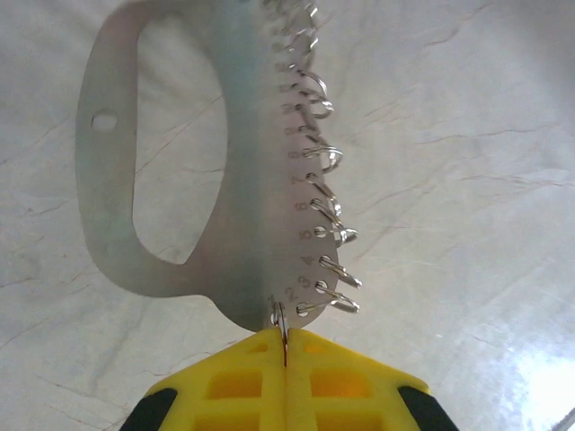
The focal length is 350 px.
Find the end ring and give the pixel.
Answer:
(281,321)

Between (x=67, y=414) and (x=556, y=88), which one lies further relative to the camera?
(x=556, y=88)

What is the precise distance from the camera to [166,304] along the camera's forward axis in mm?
148

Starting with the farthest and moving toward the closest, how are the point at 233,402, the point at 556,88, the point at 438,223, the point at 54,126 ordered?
the point at 556,88
the point at 438,223
the point at 54,126
the point at 233,402

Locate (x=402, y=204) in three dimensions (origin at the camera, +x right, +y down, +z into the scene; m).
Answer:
(0.062, -0.006, 0.181)

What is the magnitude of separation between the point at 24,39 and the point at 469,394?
26.8cm

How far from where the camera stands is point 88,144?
139mm

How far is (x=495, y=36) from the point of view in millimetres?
201

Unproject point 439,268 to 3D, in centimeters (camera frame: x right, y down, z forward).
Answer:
(8.4, 2.8, 18.8)

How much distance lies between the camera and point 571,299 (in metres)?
0.216

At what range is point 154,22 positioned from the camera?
14.7 centimetres

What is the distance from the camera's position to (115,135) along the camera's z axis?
142 millimetres

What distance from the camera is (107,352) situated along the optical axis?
0.463ft

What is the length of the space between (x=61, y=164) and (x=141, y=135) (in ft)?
0.106

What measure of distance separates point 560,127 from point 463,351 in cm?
14.9

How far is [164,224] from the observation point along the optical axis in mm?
148

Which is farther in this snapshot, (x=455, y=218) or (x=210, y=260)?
(x=455, y=218)

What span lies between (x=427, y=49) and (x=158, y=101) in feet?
0.463
